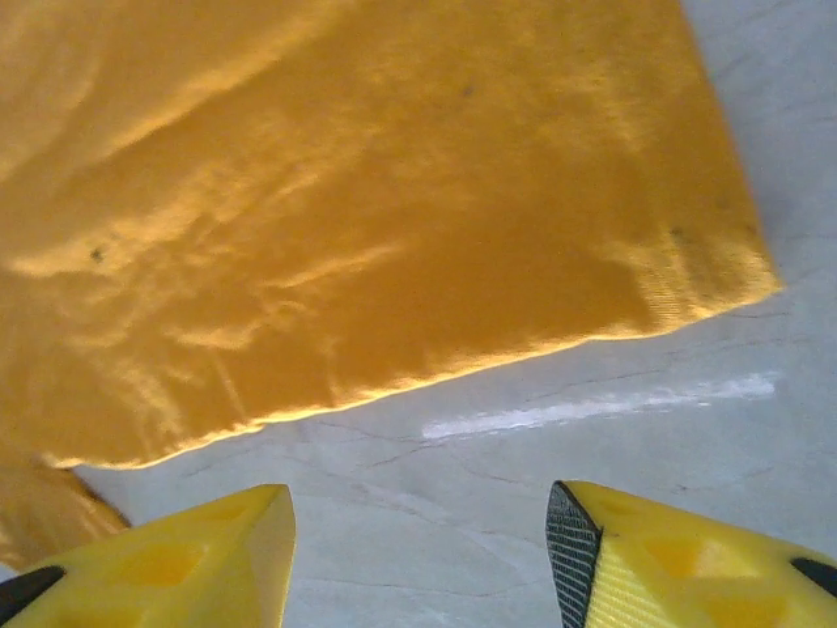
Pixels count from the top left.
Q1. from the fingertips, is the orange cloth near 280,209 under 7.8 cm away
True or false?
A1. false

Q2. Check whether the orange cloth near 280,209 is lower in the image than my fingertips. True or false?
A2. false

